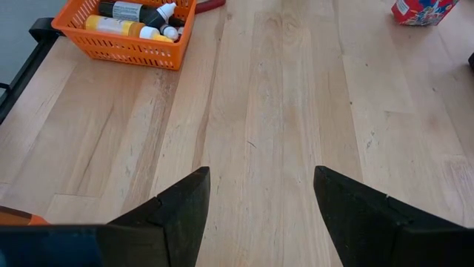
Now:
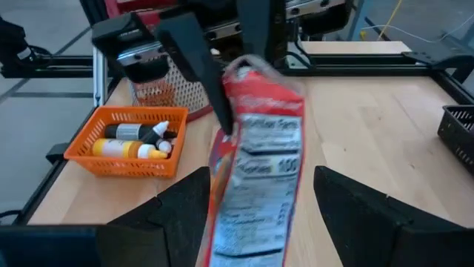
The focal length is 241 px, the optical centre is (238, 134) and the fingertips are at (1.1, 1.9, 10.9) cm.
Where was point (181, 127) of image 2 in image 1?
[190, 13]
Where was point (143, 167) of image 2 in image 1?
[145, 52]
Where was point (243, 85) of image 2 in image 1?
out of view
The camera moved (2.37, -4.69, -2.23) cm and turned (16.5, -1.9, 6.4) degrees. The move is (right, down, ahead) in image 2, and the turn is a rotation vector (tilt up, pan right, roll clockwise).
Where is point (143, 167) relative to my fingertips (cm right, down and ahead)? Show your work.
Same point in image 1: (145, 52)
Lens distortion: small
Without the rotation = (145, 52) rotated by (-16.5, 1.9, -6.4) degrees = (154, 134)
Shift in y = 134 - 167 = -33 px
Pixels from centre = 134 - 134 = 0 px
Depth = (focal length * move down - pixels from centre * move ahead) / shift = (241 * (-4.69) - 0 * (-2.23)) / (-33) = (-1130.29 - 0) / (-33) = -1130.29 / (-33) = 34.3 cm
Right of the camera = (x - centre x) * depth / focal length = (143 - 238) * 34.3 / 241 = -13.5 cm
Down from the camera = (y - centre y) * depth / focal length = (167 - 134) * 34.3 / 241 = 4.7 cm
Offset = (right, down, depth) - fingertips = (-13.5, 4.7, 34.3) - (1.1, 1.9, 10.9) = (-14.6, 2.8, 23.4) cm
Would closing now pinch that exact spot? no
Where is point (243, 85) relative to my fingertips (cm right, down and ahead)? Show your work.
Same point in image 1: out of view, so can't triangulate
Depth ~ 9.7 cm
Right of the camera = (x - centre x) * depth / focal length = (243 - 238) * 9.7 / 241 = 0.2 cm
Down from the camera = (y - centre y) * depth / focal length = (85 - 134) * 9.7 / 241 = -2.0 cm
Offset = (right, down, depth) - fingertips = (0.2, -2.0, 9.7) - (1.1, 1.9, 10.9) = (-0.9, -3.9, -1.2) cm
Would closing now pinch that exact spot? no
